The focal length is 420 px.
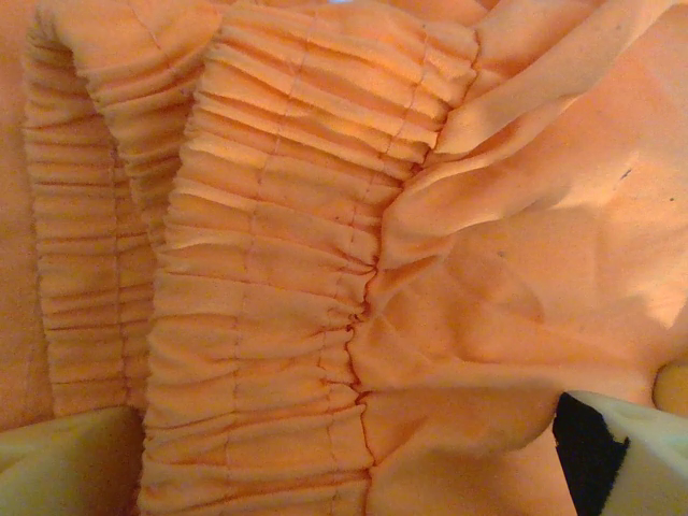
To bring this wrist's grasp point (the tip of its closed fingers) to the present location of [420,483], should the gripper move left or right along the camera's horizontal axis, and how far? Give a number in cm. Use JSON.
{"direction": "right", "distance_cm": 1.7}

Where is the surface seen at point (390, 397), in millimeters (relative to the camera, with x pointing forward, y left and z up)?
(94, -12, -31)

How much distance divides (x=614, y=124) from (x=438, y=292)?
6.4 centimetres

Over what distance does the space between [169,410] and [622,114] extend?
0.421ft

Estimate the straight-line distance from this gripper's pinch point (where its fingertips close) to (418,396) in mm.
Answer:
17

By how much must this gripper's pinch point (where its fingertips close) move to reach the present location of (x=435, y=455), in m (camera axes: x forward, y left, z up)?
(0.001, -0.021, -0.009)

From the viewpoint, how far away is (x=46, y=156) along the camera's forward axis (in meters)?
0.088

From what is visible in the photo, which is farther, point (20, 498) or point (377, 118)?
point (377, 118)

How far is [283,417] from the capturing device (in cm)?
8.6

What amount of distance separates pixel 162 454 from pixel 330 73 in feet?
0.260

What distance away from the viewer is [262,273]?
0.082m

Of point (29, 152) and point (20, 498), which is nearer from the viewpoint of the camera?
point (20, 498)

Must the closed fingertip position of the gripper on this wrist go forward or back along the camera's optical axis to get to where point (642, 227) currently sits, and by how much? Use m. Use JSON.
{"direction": "forward", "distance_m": 0.020}

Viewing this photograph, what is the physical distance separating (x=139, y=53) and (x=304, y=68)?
3.2 centimetres

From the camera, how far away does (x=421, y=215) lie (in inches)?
3.54

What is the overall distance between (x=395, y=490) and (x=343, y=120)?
79 millimetres

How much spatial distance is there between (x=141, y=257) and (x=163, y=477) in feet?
0.149

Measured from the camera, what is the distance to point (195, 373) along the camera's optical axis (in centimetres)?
8.0

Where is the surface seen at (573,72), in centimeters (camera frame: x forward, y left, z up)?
(9.2, -5.1, 4.1)

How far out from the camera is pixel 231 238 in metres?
0.080

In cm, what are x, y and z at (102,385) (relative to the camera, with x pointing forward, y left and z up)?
(9.3, 5.2, -2.8)

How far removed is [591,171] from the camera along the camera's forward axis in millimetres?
103

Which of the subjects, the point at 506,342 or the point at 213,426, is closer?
the point at 213,426

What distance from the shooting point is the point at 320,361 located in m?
0.089

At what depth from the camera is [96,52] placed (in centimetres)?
7.8
